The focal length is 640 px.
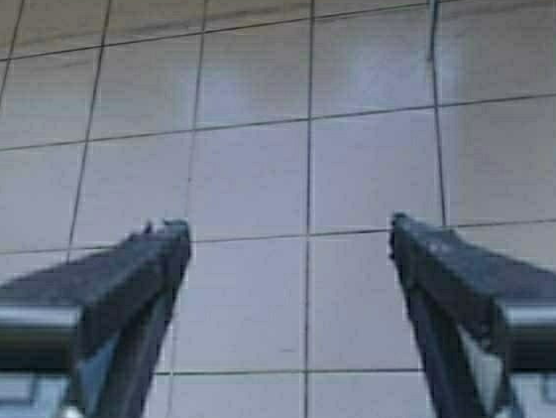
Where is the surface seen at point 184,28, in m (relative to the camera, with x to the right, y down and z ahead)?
(-0.238, -0.462, 1.638)

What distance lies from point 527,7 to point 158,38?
0.903m

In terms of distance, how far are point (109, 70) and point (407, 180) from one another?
818 millimetres

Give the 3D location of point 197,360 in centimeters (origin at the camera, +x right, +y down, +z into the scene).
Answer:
(-16.5, 31.3, 133.7)

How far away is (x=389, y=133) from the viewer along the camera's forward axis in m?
1.419

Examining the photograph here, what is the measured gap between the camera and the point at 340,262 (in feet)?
4.327

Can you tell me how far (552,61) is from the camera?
1360 millimetres

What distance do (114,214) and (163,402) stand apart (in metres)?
0.444

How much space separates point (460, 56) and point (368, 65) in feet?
0.696

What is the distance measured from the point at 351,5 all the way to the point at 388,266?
2.147ft

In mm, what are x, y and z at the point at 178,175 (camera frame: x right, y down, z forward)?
(-230, -79, 1504)

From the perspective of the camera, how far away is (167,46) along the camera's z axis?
5.364 feet

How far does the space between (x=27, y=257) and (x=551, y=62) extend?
1266 mm

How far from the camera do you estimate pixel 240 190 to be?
1453mm

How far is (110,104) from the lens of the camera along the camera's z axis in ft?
5.296

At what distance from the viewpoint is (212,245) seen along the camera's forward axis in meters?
1.421

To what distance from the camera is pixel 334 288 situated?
1301mm

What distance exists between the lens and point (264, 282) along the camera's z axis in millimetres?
1359
